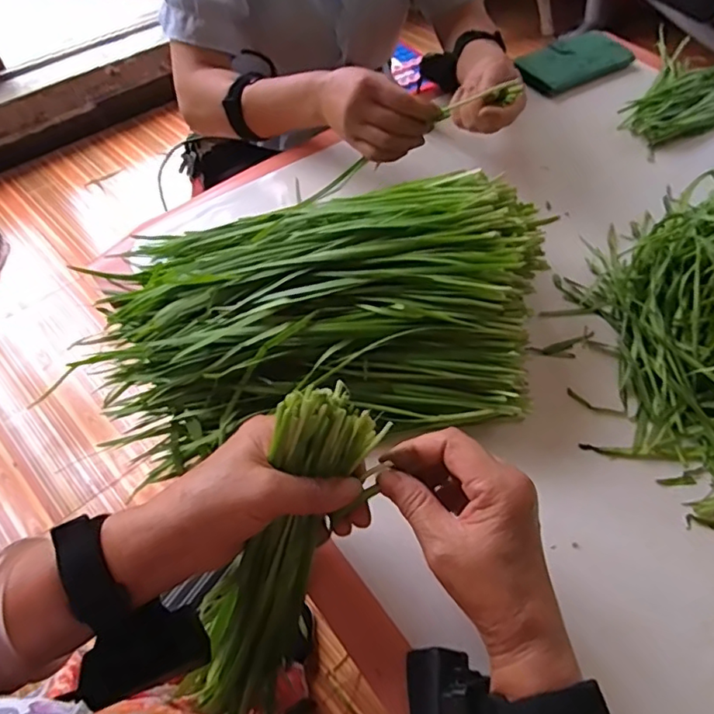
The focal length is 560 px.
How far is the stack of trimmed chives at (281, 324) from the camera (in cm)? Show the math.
Endpoints: (70, 368), (532, 285)
Real span ≈ 36.9 cm
Apparent span = sqrt((532 - 70)^2 + (368 - 285)^2) = 469 px
Distance from the camera = focal length * real span / apparent span = 560 * 36.9 / 469 = 44.1 cm
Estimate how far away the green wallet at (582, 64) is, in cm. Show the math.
Endpoints: (523, 81), (619, 42)
Real span ≈ 13.7 cm
Apparent span = sqrt((619 - 523)^2 + (81 - 42)^2) = 104 px
Distance from the camera = focal length * real span / apparent span = 560 * 13.7 / 104 = 73.8 cm
